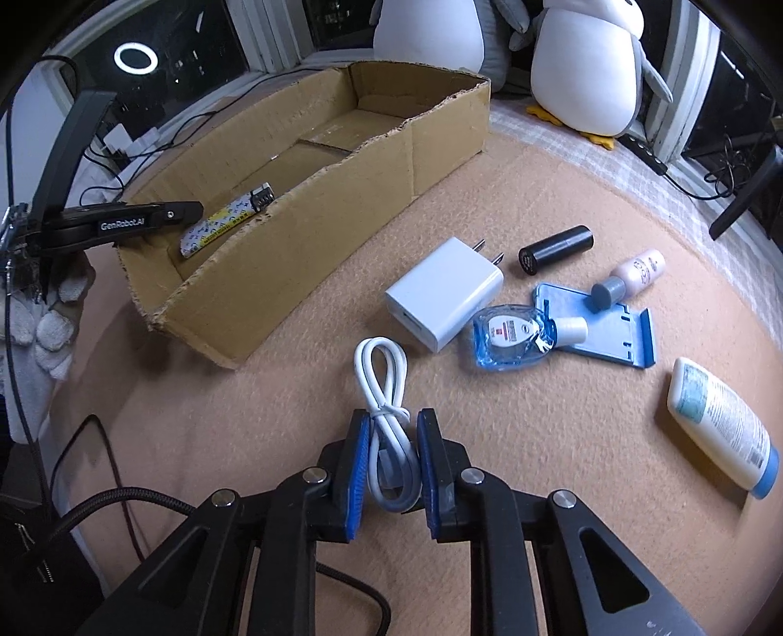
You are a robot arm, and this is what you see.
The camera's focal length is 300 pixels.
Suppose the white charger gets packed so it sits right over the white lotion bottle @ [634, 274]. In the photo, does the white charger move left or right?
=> right
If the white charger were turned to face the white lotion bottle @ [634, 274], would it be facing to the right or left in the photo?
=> right
